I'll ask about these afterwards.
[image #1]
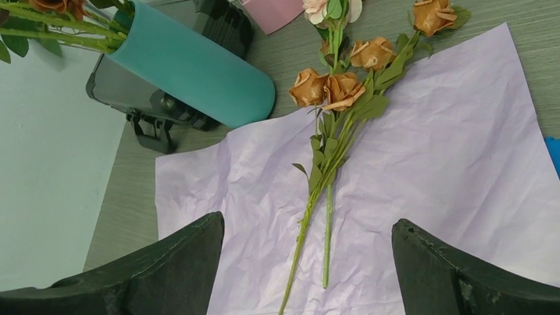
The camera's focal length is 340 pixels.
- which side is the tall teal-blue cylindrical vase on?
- left
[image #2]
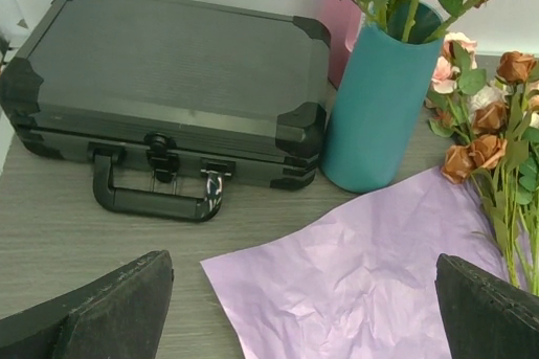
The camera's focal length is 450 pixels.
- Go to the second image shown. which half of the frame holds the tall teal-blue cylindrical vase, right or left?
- right
